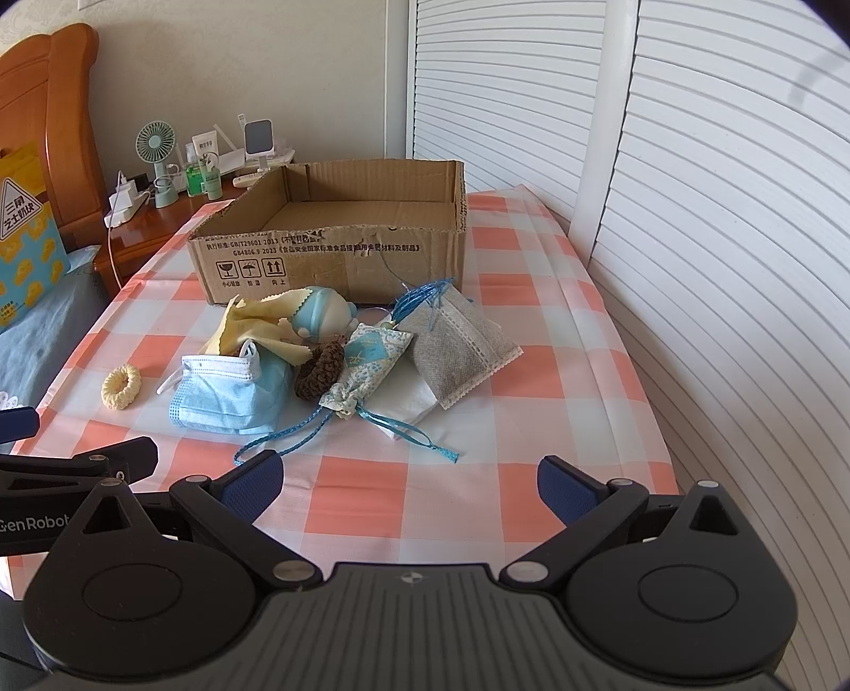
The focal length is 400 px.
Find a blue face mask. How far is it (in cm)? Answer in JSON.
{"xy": [222, 394], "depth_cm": 25.0}
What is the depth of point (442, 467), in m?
0.241
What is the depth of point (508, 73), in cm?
54.1
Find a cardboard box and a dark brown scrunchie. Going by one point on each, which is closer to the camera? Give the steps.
Cardboard box: pixel (361, 234), depth ≈ 30.2 cm
Dark brown scrunchie: pixel (320, 372), depth ≈ 25.3 cm
Depths: 25.3 < 30.2
Closer: dark brown scrunchie
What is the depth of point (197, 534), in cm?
6.8
